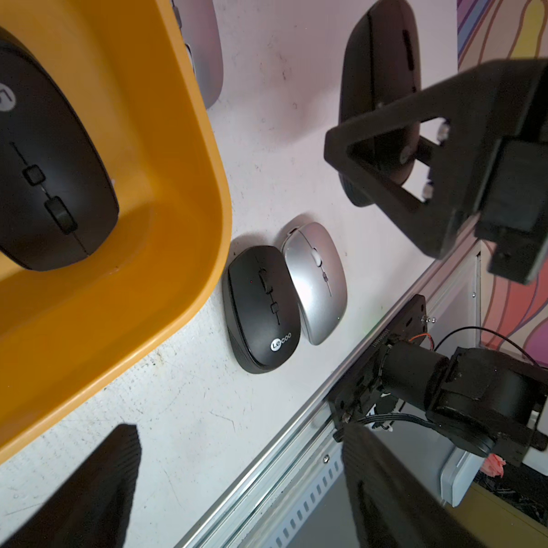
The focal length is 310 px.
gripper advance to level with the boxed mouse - 6.1 cm
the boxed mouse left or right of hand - left
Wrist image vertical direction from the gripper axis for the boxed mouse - up
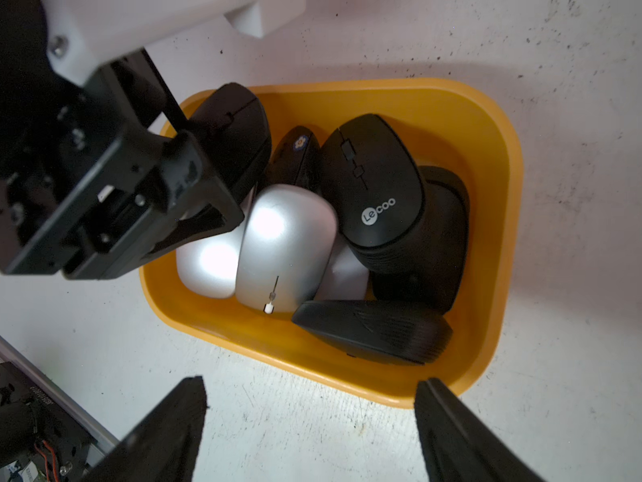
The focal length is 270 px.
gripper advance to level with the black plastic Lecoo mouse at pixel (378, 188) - 9.1 cm
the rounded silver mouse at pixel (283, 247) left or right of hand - left
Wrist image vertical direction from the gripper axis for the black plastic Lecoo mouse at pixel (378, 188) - up
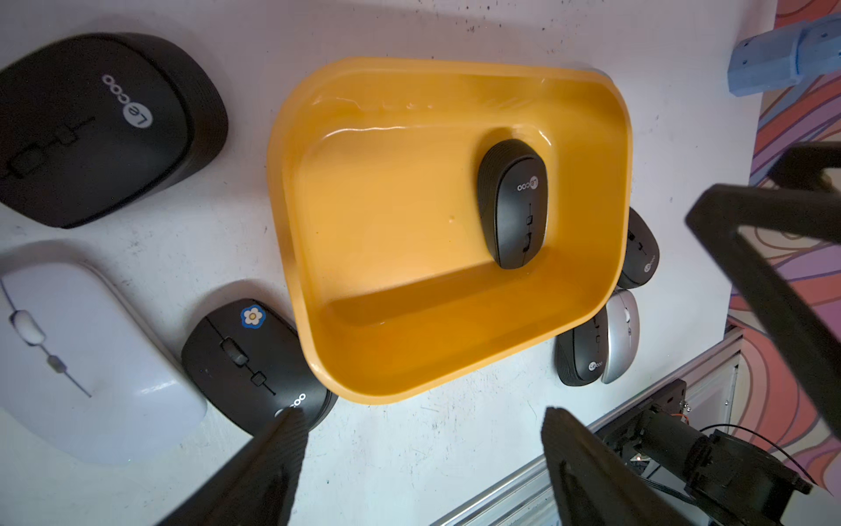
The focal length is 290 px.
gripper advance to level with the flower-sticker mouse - 6.5 cm
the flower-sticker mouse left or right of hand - left
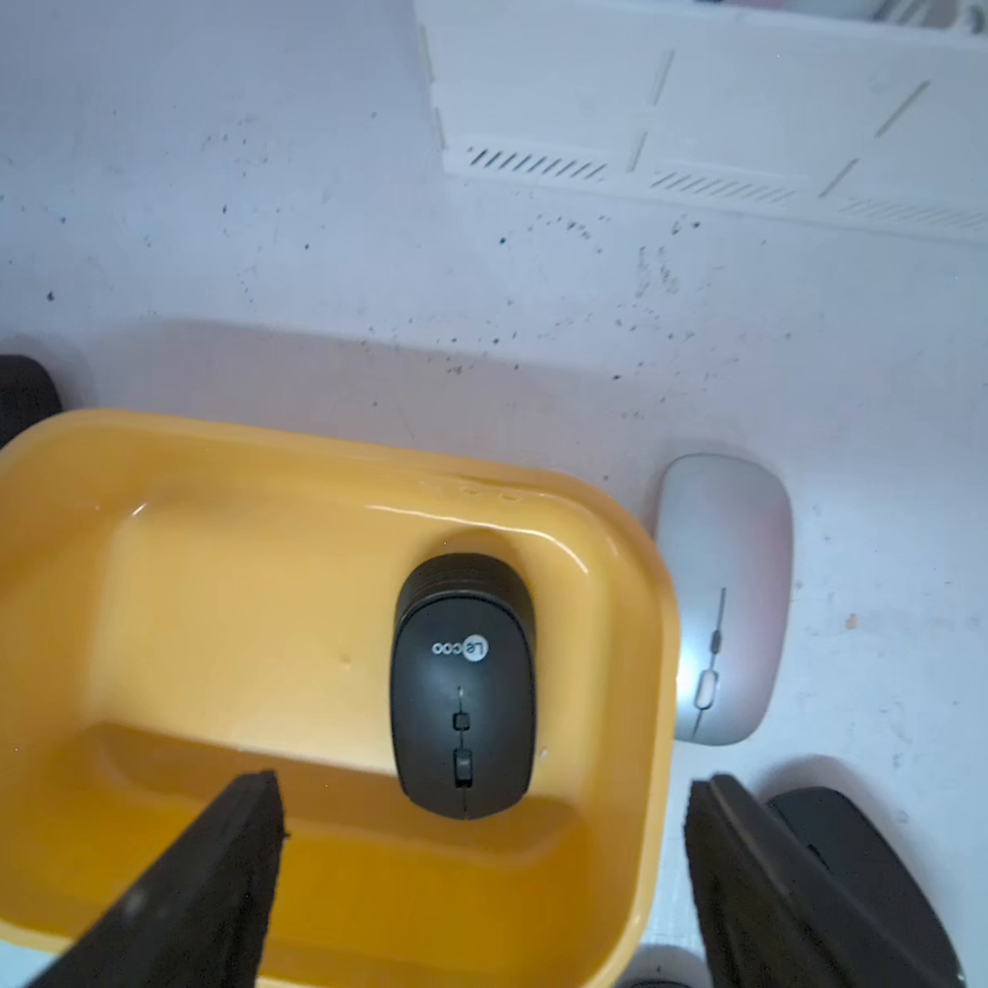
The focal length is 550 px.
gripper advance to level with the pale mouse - 11.6 cm
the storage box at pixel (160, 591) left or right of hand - left
